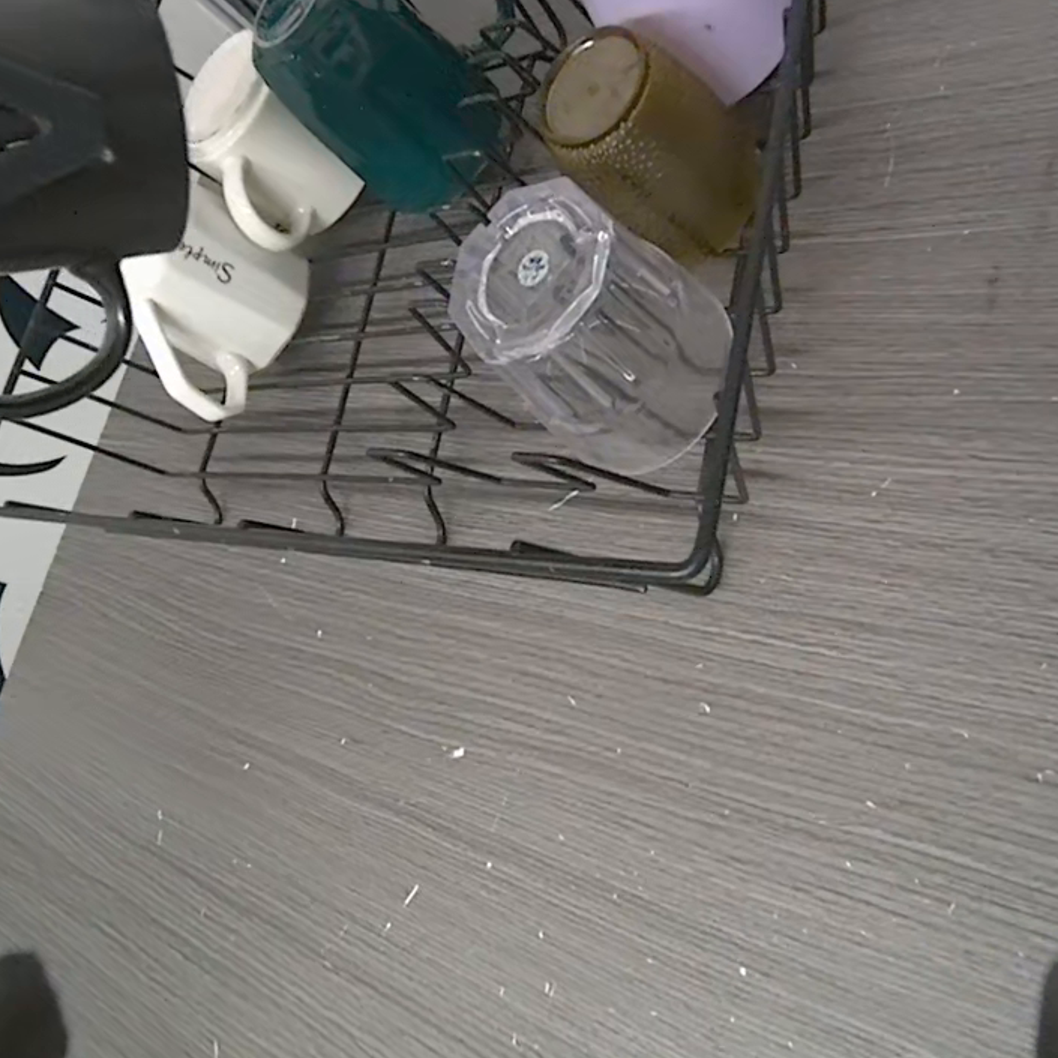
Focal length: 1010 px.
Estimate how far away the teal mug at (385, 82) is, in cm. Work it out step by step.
True size ≈ 11.4 cm
Edges: (257, 70), (495, 94)
Size in pixels = √((495 - 257)² + (94 - 70)²) = 239 px
Distance = focal length · true size / size in pixels = 1010 · 11.4 / 239 = 48.2 cm
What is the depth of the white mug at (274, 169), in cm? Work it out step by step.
True size ≈ 10.7 cm
Edges: (200, 71), (320, 230)
Size in pixels = √((320 - 200)² + (230 - 71)²) = 199 px
Distance = focal length · true size / size in pixels = 1010 · 10.7 / 199 = 54.3 cm
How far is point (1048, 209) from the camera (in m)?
0.37
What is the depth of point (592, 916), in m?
0.38
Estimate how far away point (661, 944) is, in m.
0.36
